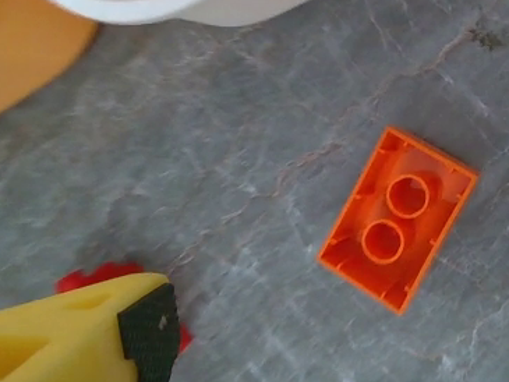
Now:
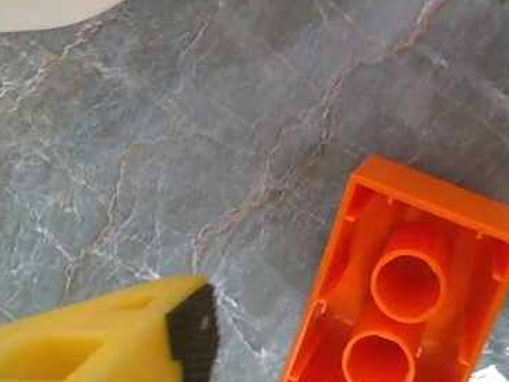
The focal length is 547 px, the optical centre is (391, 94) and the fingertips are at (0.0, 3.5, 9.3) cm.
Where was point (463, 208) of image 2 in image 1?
[447, 157]
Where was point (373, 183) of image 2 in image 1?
[397, 132]
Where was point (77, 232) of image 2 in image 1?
[209, 154]
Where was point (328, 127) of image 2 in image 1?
[376, 110]
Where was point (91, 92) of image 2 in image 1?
[236, 70]
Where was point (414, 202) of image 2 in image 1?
[419, 147]
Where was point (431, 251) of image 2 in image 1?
[424, 178]
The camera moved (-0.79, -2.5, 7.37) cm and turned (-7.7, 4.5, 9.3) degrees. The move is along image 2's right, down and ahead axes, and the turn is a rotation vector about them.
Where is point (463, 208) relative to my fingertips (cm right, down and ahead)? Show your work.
Match in image 1: (447, 157)
Lens distortion: small
Without the rotation = (447, 157) rotated by (7.7, -4.5, -9.3) degrees = (407, 77)
Disparity in y = 77 − 208 = -131 px
Pixels from centre = 77 − 94 = -17 px
Depth = (focal length × move down − pixels from centre × move ahead) / disparity = (547 × (-2.5) − (-17) × 7.37) / (-131) = (-1367.5 − (-125.29)) / (-131) = -1242.21 / (-131) = 9.5 cm
Right of the camera = (x − centre x) × depth / focal length = (463 − 391) × 9.5 / 547 = 1.3 cm
Down from the camera = (y − centre y) × depth / focal length = (208 − 94) × 9.5 / 547 = 2.0 cm
From the fingertips = (right, down, depth) − fingertips = (1.3, 2.0, 9.5) − (0.0, 3.5, 9.3) = (1.3, -1.5, 0.2) cm
Would closing now pinch that exact spot? maybe
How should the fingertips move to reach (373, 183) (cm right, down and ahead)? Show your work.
Match in image 1: (397, 132)
Lens distortion: small
Without the rotation = (397, 132) rotated by (7.7, -4.5, -9.3) degrees = (354, 61)
Disparity in y = 61 − 183 = -122 px
Pixels from centre = 61 − 94 = -33 px
Depth = (focal length × move down − pixels from centre × move ahead) / disparity = (547 × (-2.5) − (-33) × 7.37) / (-122) = (-1367.5 − (-243.21)) / (-122) = -1124.29 / (-122) = 9.2 cm
Right of the camera = (x − centre x) × depth / focal length = (373 − 391) × 9.2 / 547 = -0.3 cm
Down from the camera = (y − centre y) × depth / focal length = (183 − 94) × 9.2 / 547 = 1.5 cm
From the fingertips = (right, down, depth) − fingertips = (-0.3, 1.5, 9.2) − (0.0, 3.5, 9.3) = (-0.3, -2.0, -0.1) cm
Would closing now pinch that exact spot? no
